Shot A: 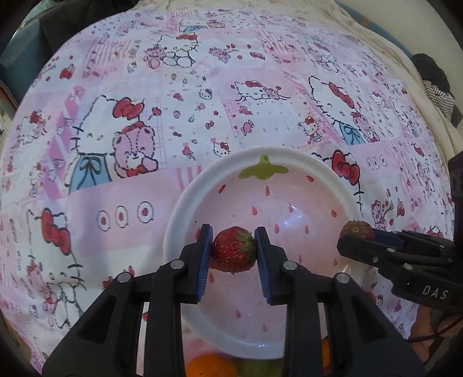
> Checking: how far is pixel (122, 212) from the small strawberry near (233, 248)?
approx. 10.0 cm
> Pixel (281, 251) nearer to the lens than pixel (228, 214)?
yep
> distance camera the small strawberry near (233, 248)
approx. 9.9 cm
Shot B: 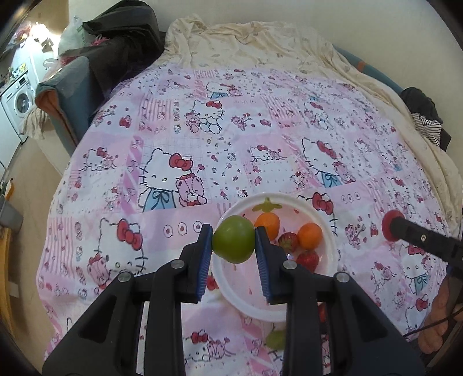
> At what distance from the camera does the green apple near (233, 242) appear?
approx. 10.5 cm
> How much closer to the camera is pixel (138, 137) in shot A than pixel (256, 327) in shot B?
3.5 cm
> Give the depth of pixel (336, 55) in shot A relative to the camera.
approx. 31.6 cm
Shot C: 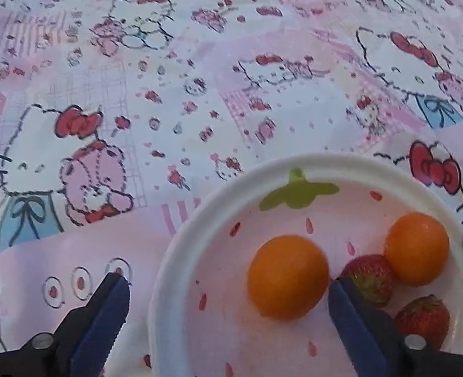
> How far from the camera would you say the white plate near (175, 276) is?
approx. 14.8 cm
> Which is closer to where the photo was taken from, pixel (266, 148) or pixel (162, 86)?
pixel (266, 148)
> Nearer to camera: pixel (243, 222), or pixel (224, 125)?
pixel (243, 222)
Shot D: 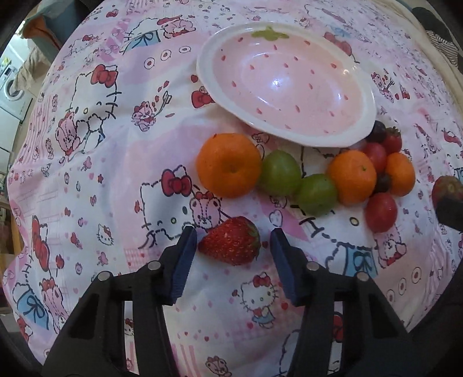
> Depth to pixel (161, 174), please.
approx. 12.2 cm
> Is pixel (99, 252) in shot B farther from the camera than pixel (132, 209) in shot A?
yep
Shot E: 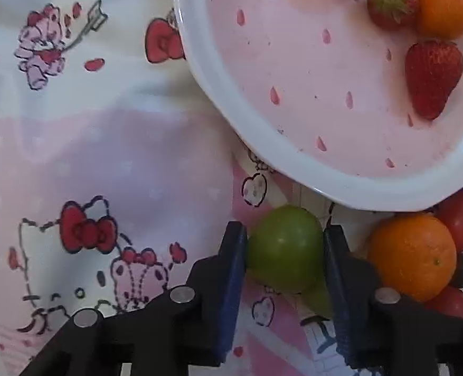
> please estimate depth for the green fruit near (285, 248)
approx. 11.3 cm
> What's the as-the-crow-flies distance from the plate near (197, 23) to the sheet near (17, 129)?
approx. 8.2 cm
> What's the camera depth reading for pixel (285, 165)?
approx. 11.6 cm
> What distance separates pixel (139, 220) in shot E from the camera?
approx. 12.2 cm
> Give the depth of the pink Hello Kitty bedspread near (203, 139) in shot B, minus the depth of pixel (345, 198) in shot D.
23.2 cm
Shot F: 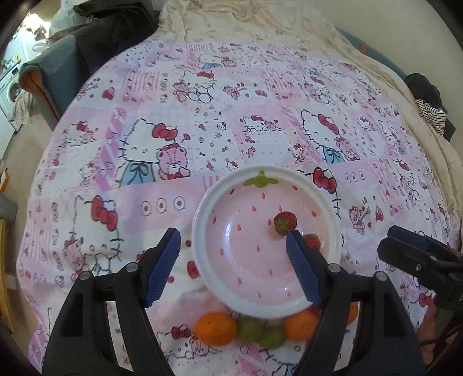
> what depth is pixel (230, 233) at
approx. 22.0 cm
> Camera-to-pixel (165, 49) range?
approx. 42.1 cm
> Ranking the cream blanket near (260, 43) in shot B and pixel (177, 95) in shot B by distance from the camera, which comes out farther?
the cream blanket near (260, 43) in shot B
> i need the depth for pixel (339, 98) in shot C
approx. 22.1 cm
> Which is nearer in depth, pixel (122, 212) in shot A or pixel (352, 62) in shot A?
pixel (122, 212) in shot A
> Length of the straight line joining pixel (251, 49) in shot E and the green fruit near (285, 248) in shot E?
approx. 8.9 cm
